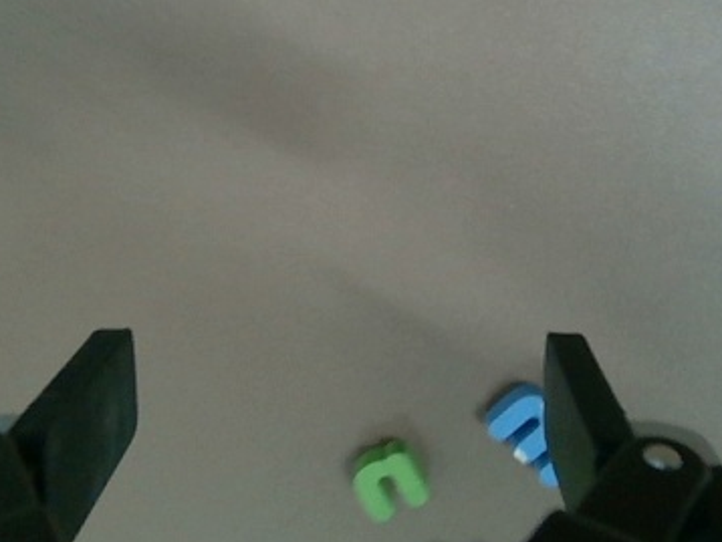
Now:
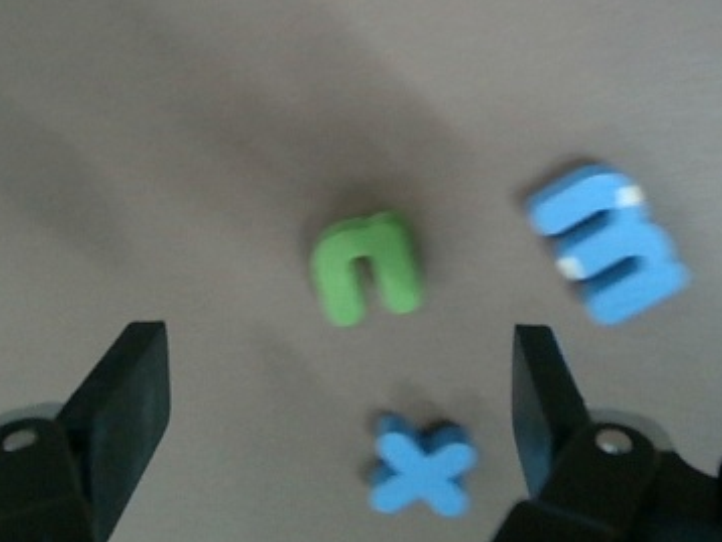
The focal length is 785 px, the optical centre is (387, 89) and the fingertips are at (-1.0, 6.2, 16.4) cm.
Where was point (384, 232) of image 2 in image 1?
[397, 458]
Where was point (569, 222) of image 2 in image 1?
[514, 428]
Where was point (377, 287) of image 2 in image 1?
[399, 493]
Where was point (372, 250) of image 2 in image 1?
[391, 471]
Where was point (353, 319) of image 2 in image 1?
[387, 516]
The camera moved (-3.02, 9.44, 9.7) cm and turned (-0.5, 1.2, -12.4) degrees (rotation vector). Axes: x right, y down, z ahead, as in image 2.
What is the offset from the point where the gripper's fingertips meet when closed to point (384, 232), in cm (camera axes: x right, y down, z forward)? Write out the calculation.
In image 1: (397, 458)
Lens distortion: small
With the camera's turn undone = (397, 458) rotated by (0.5, -1.2, 12.4) degrees = (302, 442)
Disparity in y = 442 − 232 = 210 px
Pixels from centre = 442 − 89 = 353 px
Depth = (focal length × move down − pixels from centre × move ahead) ÷ disparity = (785 × 9.44 − 353 × 9.7) ÷ 210 = (7410.4 − 3424.1) ÷ 210 = 3986.3 ÷ 210 = 19.0 cm
Right of the camera = (x − centre x) × depth ÷ focal length = (384 − 387) × 19.0 ÷ 785 = -0.1 cm
Down from the camera = (y − centre y) × depth ÷ focal length = (232 − 89) × 19.0 ÷ 785 = 3.5 cm
From the fingertips = (right, down, depth) − fingertips = (-0.1, 3.5, 19.0) − (-1.0, 6.2, 16.4) = (0.9, -2.7, 2.6) cm
Is that point where the fingertips would close? no
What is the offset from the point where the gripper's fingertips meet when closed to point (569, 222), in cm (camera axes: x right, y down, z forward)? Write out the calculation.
In image 1: (514, 428)
Lens distortion: small
With the camera's turn undone = (514, 428) rotated by (0.5, -1.2, 12.4) degrees = (422, 437)
Disparity in y = 437 − 222 = 215 px
Pixels from centre = 437 − 89 = 348 px
Depth = (focal length × move down − pixels from centre × move ahead) ÷ disparity = (785 × 9.44 − 348 × 9.7) ÷ 215 = (7410.4 − 3375.6) ÷ 215 = 4034.8 ÷ 215 = 18.8 cm
Right of the camera = (x − centre x) × depth ÷ focal length = (569 − 387) × 18.8 ÷ 785 = 4.4 cm
Down from the camera = (y − centre y) × depth ÷ focal length = (222 − 89) × 18.8 ÷ 785 = 3.2 cm
From the fingertips = (right, down, depth) − fingertips = (4.4, 3.2, 18.8) − (-1.0, 6.2, 16.4) = (5.4, -3.0, 2.4) cm
Is that point where the fingertips would close? no
